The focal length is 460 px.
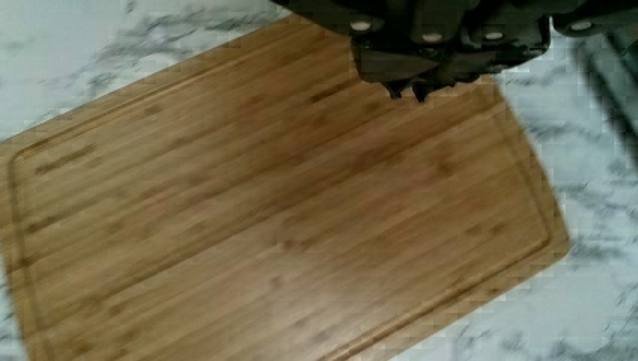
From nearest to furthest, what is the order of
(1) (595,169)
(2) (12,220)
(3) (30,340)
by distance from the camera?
(3) (30,340) → (2) (12,220) → (1) (595,169)

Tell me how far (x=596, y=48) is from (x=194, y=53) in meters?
0.351

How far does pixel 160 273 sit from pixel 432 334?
216 millimetres

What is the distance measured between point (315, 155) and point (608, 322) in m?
0.273

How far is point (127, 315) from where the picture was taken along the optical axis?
1.152 ft

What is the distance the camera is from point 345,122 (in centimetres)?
39.7

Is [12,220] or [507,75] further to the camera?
[507,75]

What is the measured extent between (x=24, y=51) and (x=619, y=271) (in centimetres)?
55.7

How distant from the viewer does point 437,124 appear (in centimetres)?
39.9

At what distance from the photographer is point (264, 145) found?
39.0 centimetres

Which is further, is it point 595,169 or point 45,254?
point 595,169

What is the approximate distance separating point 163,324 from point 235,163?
13.5 cm

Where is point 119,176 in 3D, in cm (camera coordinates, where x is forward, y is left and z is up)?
(38.0, 16.9, -0.1)

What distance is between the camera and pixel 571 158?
1.352ft

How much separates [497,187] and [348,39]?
18.3 cm

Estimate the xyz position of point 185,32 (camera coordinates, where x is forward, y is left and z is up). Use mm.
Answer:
(438, 132, 135)

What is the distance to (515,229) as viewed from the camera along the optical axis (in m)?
0.376

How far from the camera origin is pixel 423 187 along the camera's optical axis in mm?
383

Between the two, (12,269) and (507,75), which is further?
(507,75)

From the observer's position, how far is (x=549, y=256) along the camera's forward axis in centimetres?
37.5

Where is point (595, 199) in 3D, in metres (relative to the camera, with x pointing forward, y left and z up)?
(0.403, -0.232, -0.021)

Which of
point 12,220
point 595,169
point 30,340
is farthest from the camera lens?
point 595,169

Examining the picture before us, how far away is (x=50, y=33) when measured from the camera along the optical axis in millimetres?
433
